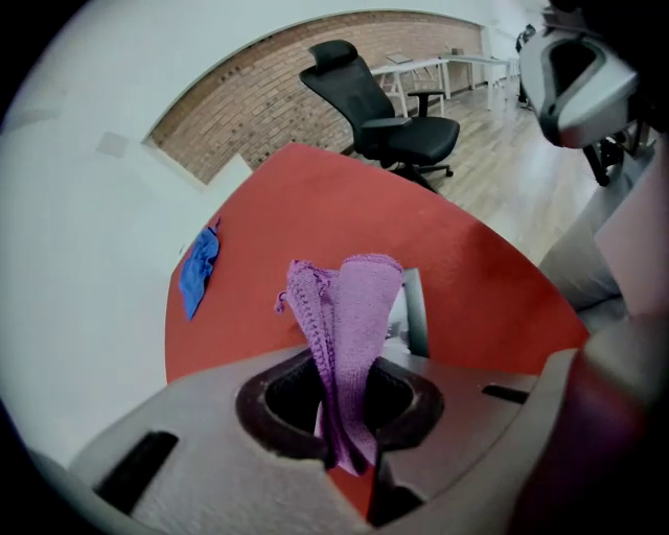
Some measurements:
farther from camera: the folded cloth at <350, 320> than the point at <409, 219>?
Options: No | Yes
No

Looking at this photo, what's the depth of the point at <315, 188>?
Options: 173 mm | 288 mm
288 mm

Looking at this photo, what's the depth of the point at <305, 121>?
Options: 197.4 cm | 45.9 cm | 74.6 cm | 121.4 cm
121.4 cm

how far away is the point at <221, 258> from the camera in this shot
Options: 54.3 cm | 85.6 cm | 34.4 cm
34.4 cm

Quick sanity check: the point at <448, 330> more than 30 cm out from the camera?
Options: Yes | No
No

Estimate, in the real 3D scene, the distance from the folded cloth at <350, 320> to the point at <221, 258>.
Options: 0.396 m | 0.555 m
0.396 m

